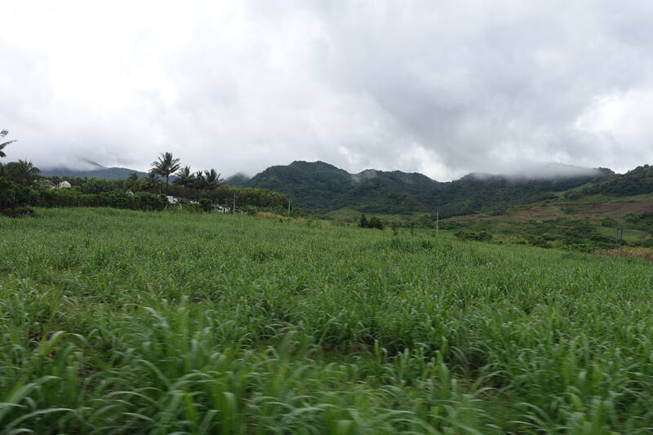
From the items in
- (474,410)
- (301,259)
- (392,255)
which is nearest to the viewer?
(474,410)

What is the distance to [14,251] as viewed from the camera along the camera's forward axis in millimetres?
5570

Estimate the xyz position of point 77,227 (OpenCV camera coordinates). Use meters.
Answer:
(-9.36, 0.37, 11.57)

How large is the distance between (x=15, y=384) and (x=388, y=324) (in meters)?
2.47

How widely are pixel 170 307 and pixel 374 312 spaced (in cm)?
190

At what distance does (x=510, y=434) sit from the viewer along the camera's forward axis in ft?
5.35

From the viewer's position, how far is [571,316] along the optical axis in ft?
11.3

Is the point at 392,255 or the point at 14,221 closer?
the point at 392,255

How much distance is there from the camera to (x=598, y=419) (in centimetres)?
144

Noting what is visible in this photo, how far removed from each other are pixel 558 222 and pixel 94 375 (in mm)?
63125

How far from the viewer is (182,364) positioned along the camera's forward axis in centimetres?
168

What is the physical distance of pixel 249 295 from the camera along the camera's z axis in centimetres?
349

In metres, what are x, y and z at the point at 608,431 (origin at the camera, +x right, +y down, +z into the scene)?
(1.34, 1.01, 1.46)

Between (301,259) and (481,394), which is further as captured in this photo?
(301,259)

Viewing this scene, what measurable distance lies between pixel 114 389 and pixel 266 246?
6.38 m

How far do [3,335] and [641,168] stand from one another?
101 meters

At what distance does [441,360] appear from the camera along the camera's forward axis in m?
2.14

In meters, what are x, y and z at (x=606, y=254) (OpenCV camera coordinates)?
(16.77, 2.20, 18.44)

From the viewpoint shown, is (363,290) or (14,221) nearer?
(363,290)

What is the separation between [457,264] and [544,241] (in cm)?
3317

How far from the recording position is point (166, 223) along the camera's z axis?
15539 mm

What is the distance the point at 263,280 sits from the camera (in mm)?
4090

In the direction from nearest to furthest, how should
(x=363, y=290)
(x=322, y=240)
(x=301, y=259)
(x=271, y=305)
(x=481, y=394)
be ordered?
(x=481, y=394)
(x=271, y=305)
(x=363, y=290)
(x=301, y=259)
(x=322, y=240)
